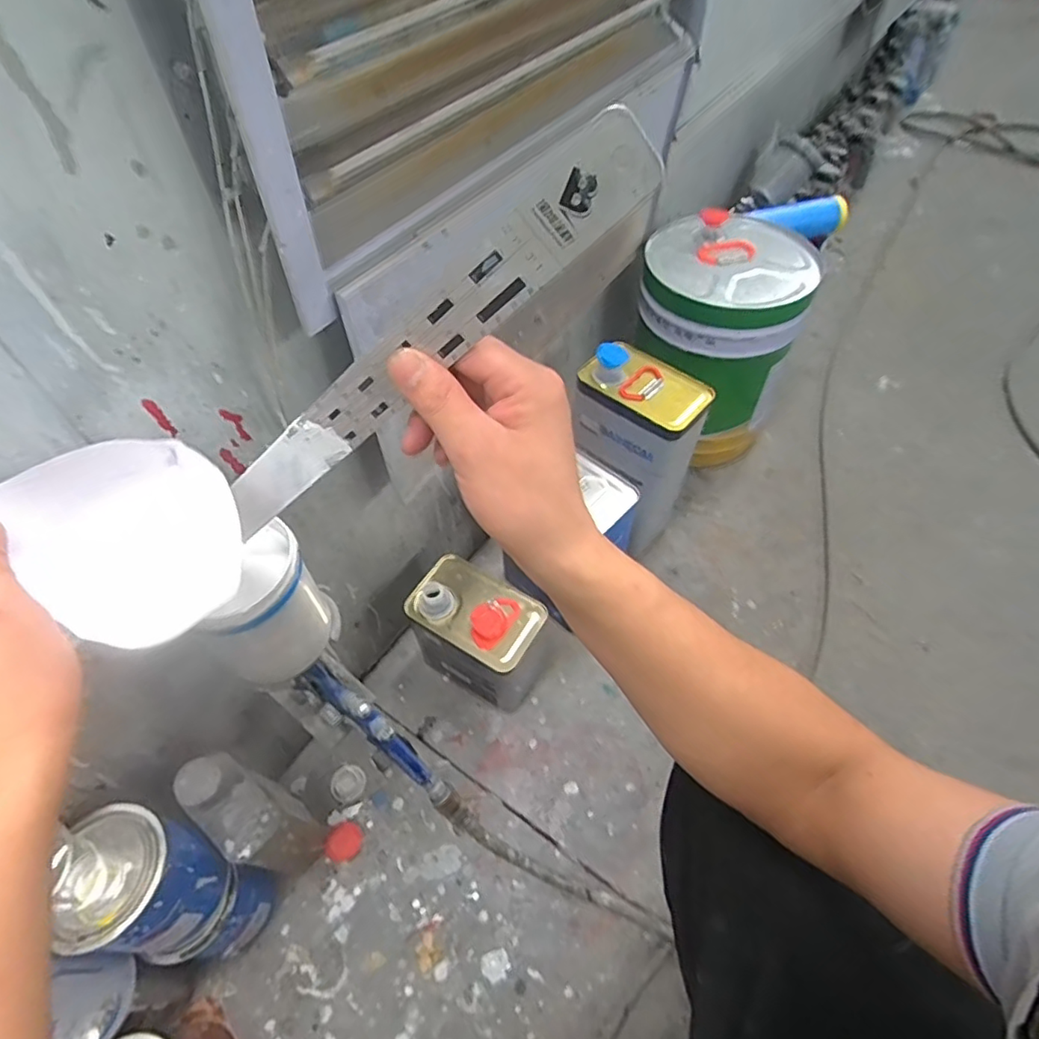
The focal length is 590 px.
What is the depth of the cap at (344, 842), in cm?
73.5
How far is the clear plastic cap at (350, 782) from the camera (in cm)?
77.9
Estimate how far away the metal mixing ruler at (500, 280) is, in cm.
29.6
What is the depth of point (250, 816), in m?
0.631
